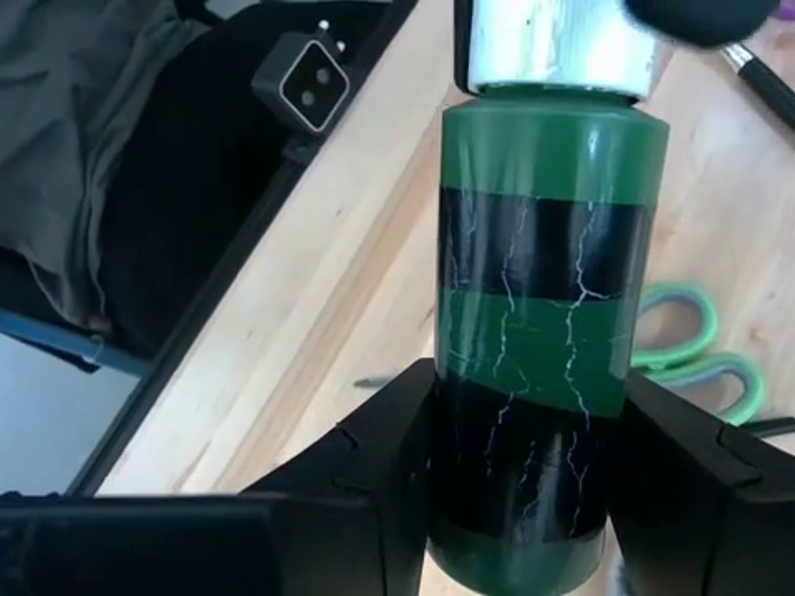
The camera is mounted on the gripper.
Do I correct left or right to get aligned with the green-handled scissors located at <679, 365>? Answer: right
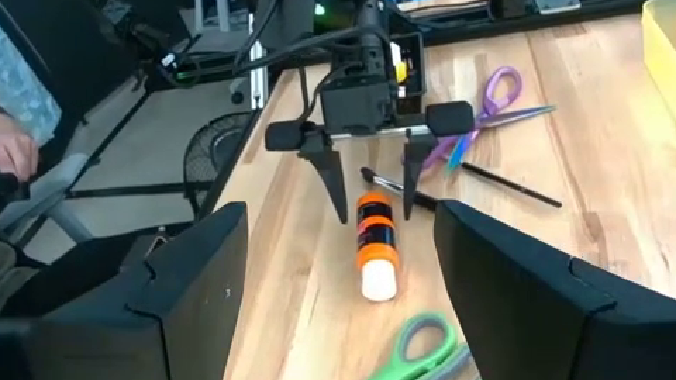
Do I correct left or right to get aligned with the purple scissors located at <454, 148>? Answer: right
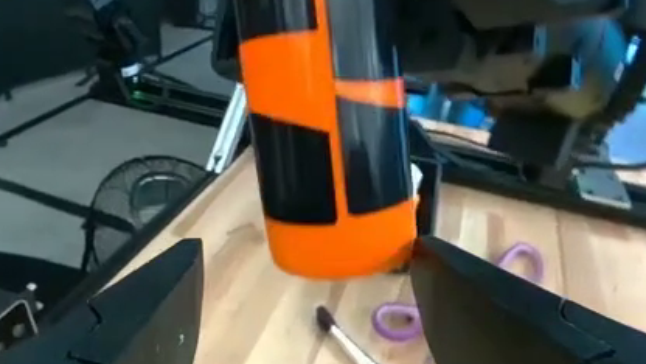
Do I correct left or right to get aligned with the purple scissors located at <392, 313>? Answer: right
